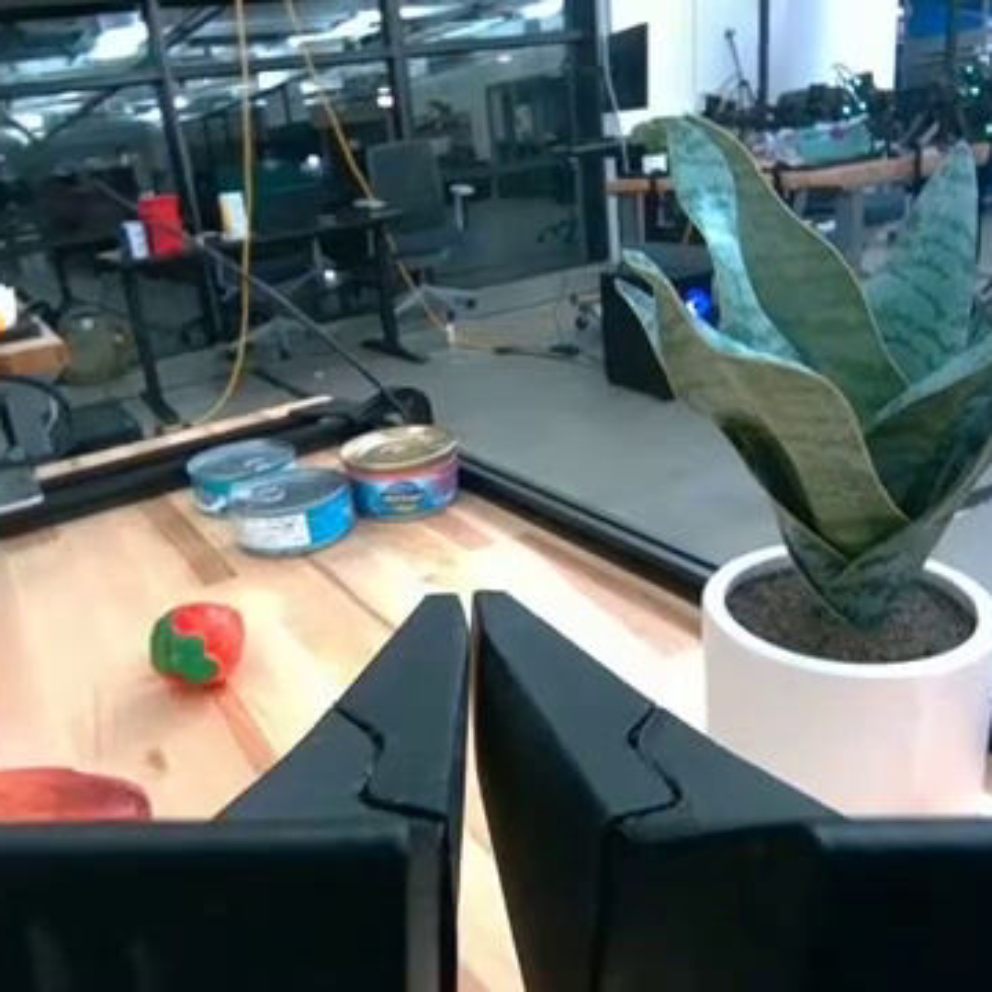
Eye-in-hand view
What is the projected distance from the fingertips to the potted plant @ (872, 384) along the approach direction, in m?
Roughly 0.159 m
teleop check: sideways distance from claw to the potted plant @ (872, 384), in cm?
Right 12.7 cm
